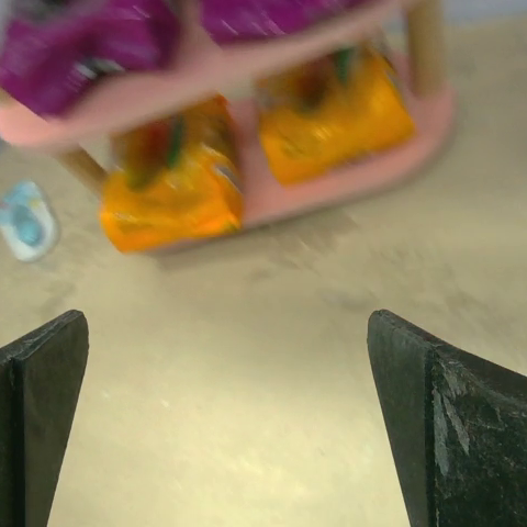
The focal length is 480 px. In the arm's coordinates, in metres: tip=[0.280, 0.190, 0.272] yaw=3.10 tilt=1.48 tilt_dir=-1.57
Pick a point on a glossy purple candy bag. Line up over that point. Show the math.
Glossy purple candy bag: at (77, 41)
Spot straight below the gripper: (373, 469)
Gap right in the image ≈ -0.119 m
Gap up in the image ≈ 0.244 m
Image right, in the arm's axes = (cos(yaw), sin(yaw)) = (cos(3.10), sin(3.10)) = (-0.999, 0.042)
Image up, in the arm's axes = (-sin(yaw), cos(yaw)) = (-0.042, -0.999)
Move = gap right × image right + gap up × image up = -0.119 × (-0.999, 0.042) + 0.244 × (-0.042, -0.999) = (0.109, -0.249) m
New position = tip + move = (0.280, 0.190) + (0.109, -0.249) = (0.389, -0.059) m
Distance to move = √(0.109² + (-0.249)²) = 0.272 m
Lined up to begin with (within 0.02 m)? 0.272 ≥ 0.02, so no
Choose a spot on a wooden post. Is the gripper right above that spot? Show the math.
Wooden post: at (426, 74)
Spot straight below the gripper: (373, 469)
Gap right in the image ≈ 0.110 m
Gap up in the image ≈ 0.318 m
Image right, in the arm's axes = (cos(yaw), sin(yaw)) = (cos(3.10), sin(3.10)) = (-0.999, 0.042)
Image up, in the arm's axes = (-sin(yaw), cos(yaw)) = (-0.042, -0.999)
Move = gap right × image right + gap up × image up = 0.110 × (-0.999, 0.042) + 0.318 × (-0.042, -0.999) = (-0.123, -0.313) m
New position = tip + move = (0.280, 0.190) + (-0.123, -0.313) = (0.157, -0.123) m
Distance to move = √((-0.123)² + (-0.313)²) = 0.336 m
Lined up (within 0.02 m)? 0.336 ≥ 0.02, so no
